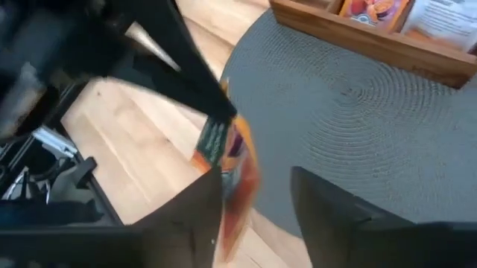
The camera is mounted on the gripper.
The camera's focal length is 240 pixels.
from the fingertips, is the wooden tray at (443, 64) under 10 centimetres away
No.
